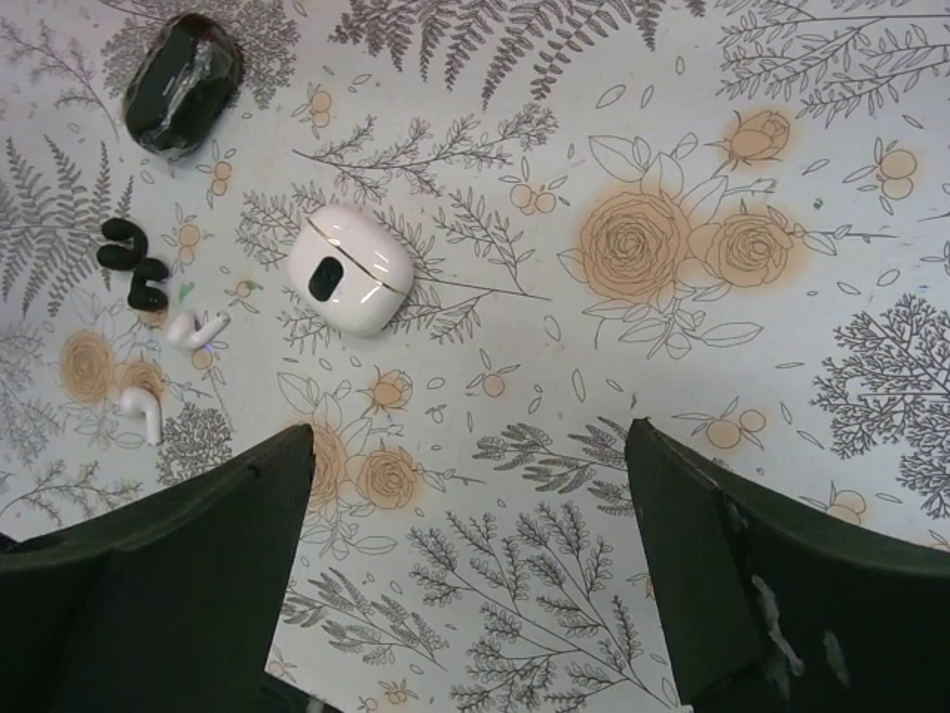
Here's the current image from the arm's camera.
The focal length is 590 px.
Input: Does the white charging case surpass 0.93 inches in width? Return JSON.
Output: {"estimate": true}
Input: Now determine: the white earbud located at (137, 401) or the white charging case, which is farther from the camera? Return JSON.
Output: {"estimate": "white earbud"}
